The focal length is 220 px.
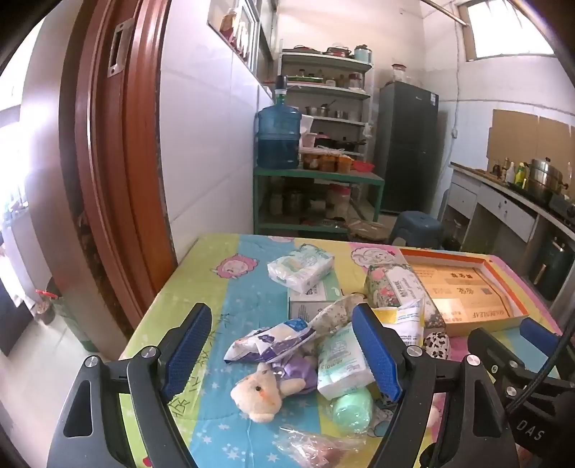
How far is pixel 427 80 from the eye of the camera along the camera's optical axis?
1.841m

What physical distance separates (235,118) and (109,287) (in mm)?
746

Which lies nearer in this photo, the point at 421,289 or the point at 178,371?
the point at 178,371

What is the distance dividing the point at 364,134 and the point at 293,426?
7.994ft

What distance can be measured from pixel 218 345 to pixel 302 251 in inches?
6.67

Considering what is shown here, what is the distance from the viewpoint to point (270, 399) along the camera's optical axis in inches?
6.90

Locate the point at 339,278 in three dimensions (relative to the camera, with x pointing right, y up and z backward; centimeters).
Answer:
(10.4, -6.0, -40.4)

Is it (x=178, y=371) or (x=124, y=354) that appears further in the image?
(x=124, y=354)

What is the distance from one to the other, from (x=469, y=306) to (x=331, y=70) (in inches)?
109.14

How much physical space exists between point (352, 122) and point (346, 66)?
0.760 m

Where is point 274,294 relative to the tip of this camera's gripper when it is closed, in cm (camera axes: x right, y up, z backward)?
(-1.6, -4.5, -23.0)

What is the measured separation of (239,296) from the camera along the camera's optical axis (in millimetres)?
352

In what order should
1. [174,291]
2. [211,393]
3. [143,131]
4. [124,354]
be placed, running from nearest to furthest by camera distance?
[211,393] < [124,354] < [143,131] < [174,291]

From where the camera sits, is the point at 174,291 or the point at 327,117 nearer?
the point at 174,291

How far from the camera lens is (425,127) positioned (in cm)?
176.8

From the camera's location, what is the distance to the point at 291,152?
129.4cm

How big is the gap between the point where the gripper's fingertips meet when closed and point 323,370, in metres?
0.121

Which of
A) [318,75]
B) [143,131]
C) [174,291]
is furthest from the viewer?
[318,75]

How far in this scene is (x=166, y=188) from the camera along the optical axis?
375 millimetres

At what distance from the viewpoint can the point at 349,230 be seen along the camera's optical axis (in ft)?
3.896

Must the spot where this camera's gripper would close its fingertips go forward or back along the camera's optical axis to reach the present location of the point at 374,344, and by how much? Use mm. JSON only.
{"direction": "back", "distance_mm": 50}

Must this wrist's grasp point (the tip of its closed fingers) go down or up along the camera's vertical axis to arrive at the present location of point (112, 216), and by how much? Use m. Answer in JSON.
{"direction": "up", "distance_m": 0.085}

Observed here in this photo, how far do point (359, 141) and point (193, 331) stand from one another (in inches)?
100.40

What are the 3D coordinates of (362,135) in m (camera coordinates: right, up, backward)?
(0.893, 1.255, -2.184)

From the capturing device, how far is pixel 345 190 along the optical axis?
6.212 ft

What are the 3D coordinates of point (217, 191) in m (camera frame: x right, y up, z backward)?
(-0.214, 0.175, -0.675)

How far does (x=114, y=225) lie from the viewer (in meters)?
0.300
